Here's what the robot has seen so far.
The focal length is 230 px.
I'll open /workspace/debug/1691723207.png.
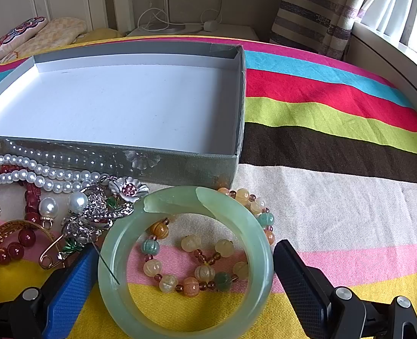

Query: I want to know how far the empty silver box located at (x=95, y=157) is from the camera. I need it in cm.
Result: 12.6 centimeters
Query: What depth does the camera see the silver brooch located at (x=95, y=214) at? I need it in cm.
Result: 10.0 centimeters
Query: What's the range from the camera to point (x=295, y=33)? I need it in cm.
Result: 61.3 centimeters
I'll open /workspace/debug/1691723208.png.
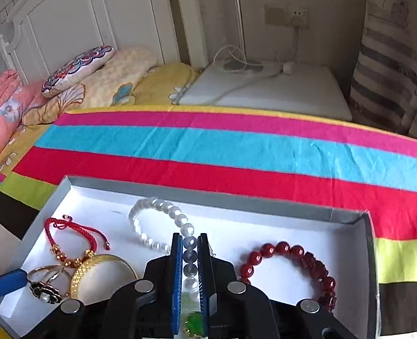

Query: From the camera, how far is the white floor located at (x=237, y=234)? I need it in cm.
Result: 18.6 centimeters
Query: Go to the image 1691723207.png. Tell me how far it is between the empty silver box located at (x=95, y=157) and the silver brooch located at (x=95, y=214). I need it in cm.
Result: 4.1 centimeters
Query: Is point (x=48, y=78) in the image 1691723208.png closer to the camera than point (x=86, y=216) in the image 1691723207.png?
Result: No
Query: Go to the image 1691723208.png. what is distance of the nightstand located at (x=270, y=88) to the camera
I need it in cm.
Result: 69.9 centimeters
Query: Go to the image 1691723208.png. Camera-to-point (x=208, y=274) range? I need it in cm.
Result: 8.5 centimeters
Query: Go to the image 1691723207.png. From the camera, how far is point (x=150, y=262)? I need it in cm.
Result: 10.3 centimeters
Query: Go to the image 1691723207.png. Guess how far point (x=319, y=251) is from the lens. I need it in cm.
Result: 11.9 centimeters
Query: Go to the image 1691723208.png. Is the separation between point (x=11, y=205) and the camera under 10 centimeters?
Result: No
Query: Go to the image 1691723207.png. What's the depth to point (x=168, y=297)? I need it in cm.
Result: 10.0 centimeters
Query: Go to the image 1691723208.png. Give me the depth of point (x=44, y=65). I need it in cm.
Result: 115.2 centimeters
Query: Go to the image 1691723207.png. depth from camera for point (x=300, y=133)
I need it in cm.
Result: 18.2 centimeters
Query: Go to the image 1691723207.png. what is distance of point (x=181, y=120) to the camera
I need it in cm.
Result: 18.0 centimeters
